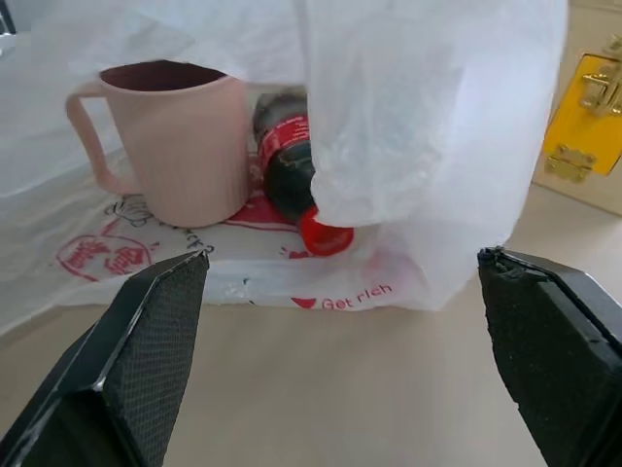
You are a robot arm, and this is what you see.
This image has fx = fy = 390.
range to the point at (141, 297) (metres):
0.070
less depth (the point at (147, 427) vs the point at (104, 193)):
point at (147, 427)
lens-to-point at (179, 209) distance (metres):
0.222
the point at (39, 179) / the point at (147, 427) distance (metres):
0.271
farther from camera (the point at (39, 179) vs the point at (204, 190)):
point at (39, 179)
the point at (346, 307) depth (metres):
0.188
